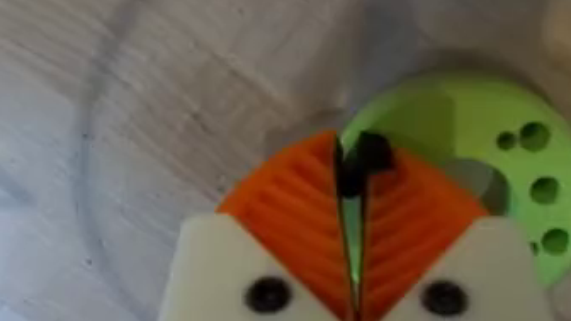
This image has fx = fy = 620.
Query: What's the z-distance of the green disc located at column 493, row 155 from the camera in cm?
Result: 19.8
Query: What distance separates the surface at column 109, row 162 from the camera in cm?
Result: 23.2
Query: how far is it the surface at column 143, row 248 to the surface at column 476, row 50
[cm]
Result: 14.1
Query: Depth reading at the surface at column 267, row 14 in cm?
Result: 20.9
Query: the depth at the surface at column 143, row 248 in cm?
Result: 24.0
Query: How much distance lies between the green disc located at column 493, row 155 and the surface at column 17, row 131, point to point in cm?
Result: 16.7
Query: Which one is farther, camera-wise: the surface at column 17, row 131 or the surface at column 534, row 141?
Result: surface at column 17, row 131
